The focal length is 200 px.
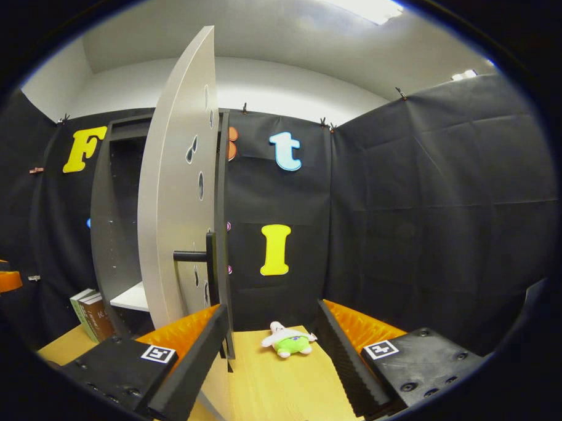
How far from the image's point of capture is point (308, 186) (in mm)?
1189

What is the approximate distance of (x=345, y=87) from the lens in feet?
5.450

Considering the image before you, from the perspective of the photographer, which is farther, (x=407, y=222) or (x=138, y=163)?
(x=407, y=222)

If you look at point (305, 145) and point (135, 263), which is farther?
point (305, 145)

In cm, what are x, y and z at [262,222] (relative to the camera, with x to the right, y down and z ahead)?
(-10.0, 7.6, 106.1)

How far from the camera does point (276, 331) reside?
0.716 m

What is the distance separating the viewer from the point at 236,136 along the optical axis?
1028 mm

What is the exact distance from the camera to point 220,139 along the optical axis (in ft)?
1.573

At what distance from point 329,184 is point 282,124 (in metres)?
0.537

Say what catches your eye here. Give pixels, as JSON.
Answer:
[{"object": "table", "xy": [277, 382]}, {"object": "door", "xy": [178, 222]}]

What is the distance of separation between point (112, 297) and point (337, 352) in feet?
2.127

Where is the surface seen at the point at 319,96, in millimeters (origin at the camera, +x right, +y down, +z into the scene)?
(361, -1157, 1464)

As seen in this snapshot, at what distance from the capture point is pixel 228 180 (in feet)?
3.265

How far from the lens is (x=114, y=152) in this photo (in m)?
0.416

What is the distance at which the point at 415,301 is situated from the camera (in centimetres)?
60.3

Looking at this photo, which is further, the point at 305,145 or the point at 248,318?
the point at 305,145

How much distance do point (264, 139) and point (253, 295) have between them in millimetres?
1030

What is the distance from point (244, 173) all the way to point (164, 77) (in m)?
0.950
